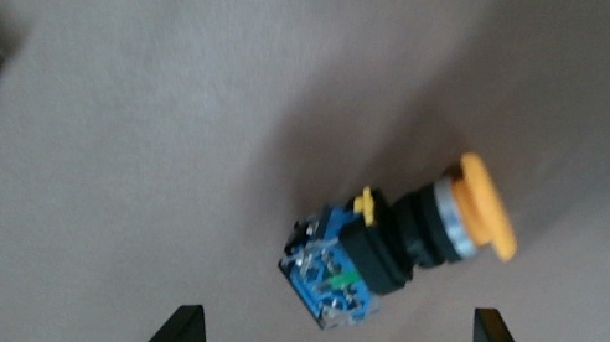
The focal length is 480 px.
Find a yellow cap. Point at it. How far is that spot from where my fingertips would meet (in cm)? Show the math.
Where the fingertips would meet: pixel (344, 322), depth ≈ 16.4 cm
Yellow cap: pixel (476, 196), depth ≈ 15.5 cm
Forward = object depth − fingertip depth = 15.5 − 16.4 = -0.9 cm
Right of the fingertips ≈ 4.3 cm
Down from the fingertips ≈ -4.4 cm
Distance = √(forward² + right² + down²) = √((-0.9)² + 4.3² + (-4.4)²) = 6.2 cm
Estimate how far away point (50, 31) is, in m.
0.165
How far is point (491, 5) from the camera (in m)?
0.160
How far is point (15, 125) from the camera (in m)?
0.179
